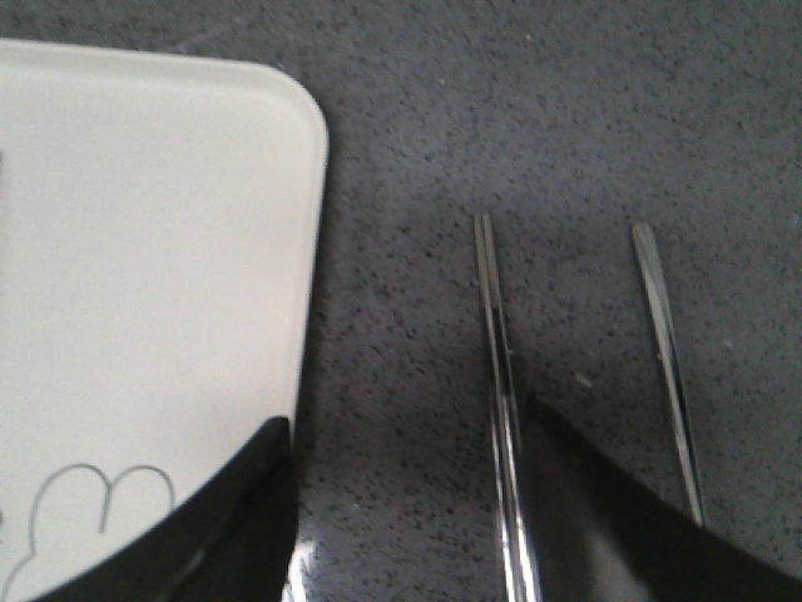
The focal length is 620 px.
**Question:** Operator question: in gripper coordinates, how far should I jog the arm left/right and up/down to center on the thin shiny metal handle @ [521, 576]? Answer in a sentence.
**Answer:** The gripper should go 1.6 inches to the right and 4.2 inches down.

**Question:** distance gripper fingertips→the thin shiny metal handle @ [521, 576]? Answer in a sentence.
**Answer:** The thin shiny metal handle @ [521, 576] lies roughly 5.5 inches from the fingertips.

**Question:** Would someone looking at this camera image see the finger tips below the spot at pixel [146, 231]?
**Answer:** Yes.

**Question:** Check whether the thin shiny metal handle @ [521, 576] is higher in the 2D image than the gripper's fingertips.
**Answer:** No.

